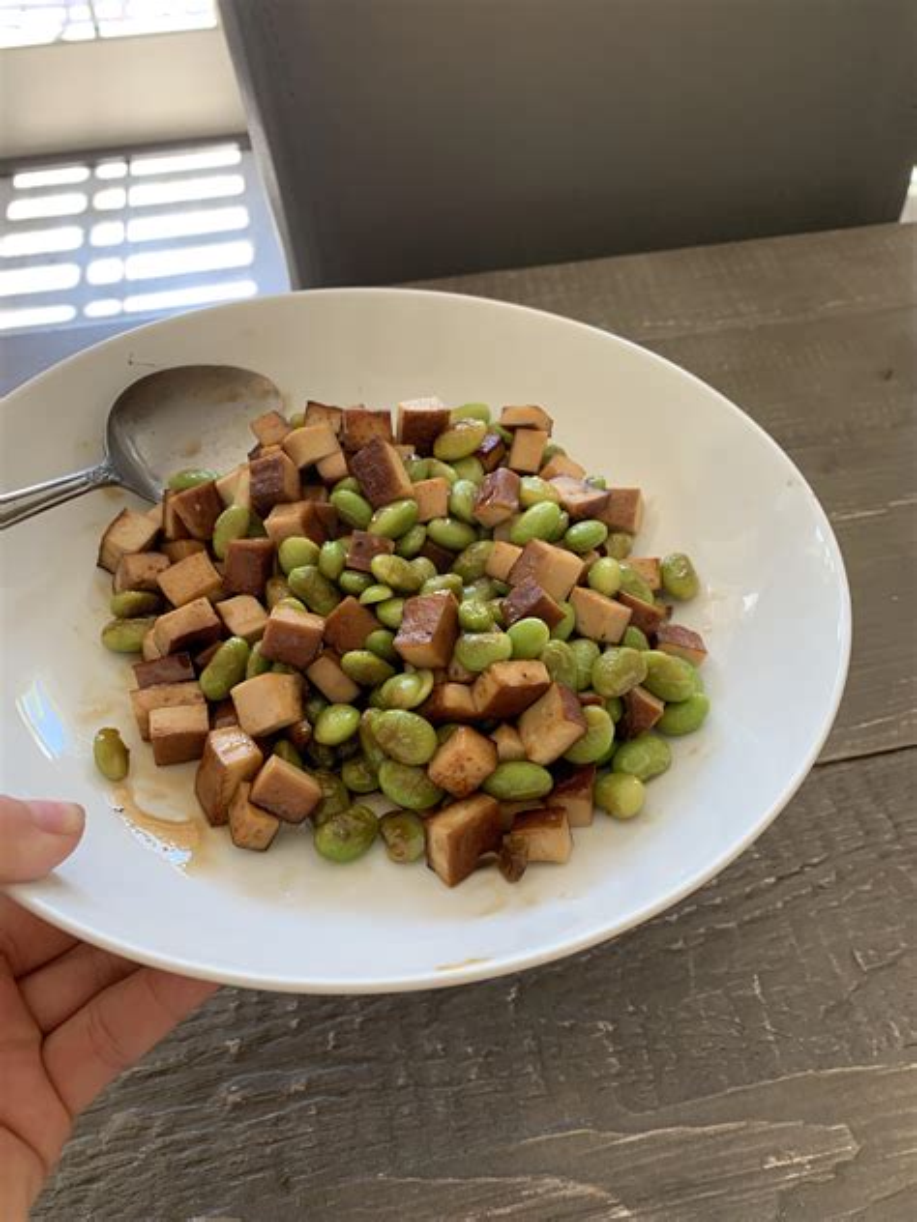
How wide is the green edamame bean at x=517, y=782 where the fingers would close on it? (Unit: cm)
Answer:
The width across the green edamame bean at x=517, y=782 works out to 1.0 centimeters.
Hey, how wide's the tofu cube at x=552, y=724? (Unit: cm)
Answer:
The real-world width of the tofu cube at x=552, y=724 is close to 1.5 centimeters.
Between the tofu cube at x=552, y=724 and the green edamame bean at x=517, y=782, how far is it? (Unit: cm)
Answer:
The straight-line distance between the green edamame bean at x=517, y=782 and the tofu cube at x=552, y=724 is 1.7 centimeters.
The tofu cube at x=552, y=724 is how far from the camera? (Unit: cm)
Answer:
Looking through the camera, the tofu cube at x=552, y=724 is about 40.3 centimeters away.
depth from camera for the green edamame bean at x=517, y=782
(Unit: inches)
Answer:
Relative to the camera, the green edamame bean at x=517, y=782 sits at a depth of 15.9 inches.
